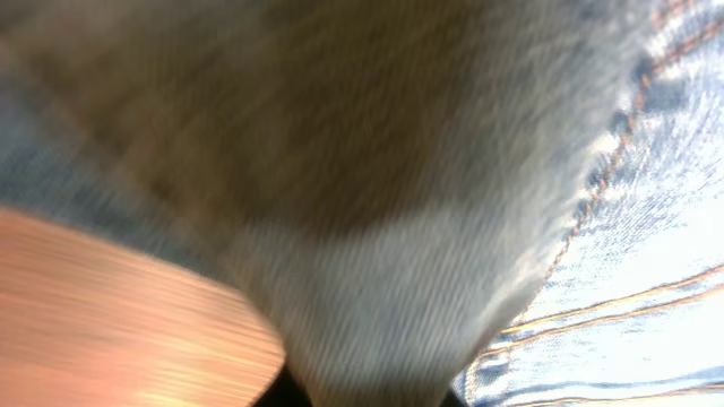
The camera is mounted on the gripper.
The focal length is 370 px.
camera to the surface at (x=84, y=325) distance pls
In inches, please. 5.1 in.
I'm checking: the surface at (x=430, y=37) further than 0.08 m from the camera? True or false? True.
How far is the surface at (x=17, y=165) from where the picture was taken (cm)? 10.3 cm.
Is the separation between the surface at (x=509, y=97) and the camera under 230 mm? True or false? True.
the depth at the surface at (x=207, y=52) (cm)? 9.8 cm.
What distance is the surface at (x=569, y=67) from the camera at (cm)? 11.3 cm.
